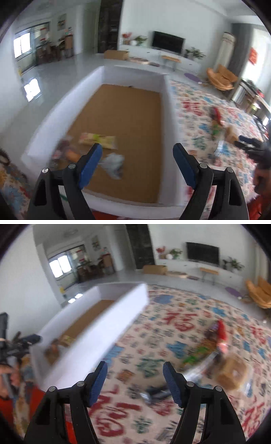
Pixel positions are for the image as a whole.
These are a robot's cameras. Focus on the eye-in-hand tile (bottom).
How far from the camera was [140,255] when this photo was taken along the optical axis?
2.53 m

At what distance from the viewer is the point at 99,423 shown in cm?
16.7

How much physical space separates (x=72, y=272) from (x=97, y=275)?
1.56m

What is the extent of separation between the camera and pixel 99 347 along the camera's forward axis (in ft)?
0.91

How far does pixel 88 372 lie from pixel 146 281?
2308 millimetres

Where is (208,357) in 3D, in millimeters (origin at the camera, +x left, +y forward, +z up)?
(-178, 200, -50)

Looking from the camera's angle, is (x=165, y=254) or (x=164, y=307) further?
(x=165, y=254)

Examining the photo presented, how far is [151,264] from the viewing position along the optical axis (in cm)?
255.1

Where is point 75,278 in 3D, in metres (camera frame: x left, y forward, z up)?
(2.764, 3.839, 2.705)

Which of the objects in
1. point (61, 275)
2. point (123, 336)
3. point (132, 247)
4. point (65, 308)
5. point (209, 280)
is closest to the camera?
point (123, 336)

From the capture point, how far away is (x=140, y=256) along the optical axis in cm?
253.8

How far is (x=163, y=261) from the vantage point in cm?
224.2

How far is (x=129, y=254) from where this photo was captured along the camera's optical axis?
3151 millimetres

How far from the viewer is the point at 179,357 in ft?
0.82

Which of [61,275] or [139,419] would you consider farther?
[61,275]

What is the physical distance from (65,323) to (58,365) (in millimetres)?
320

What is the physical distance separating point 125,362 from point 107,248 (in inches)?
178.79
